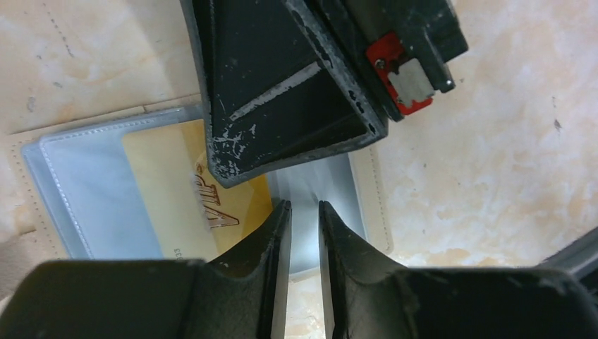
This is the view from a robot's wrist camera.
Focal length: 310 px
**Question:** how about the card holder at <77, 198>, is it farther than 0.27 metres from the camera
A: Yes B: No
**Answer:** B

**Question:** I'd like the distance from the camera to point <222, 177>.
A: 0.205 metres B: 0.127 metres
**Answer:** B

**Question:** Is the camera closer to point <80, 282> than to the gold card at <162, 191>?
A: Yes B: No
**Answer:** A

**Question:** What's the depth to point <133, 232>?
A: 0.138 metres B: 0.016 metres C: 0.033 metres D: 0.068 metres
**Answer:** A

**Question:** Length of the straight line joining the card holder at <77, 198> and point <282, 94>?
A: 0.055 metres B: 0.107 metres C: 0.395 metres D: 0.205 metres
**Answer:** B

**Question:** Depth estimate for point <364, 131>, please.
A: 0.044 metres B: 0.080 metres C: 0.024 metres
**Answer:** B

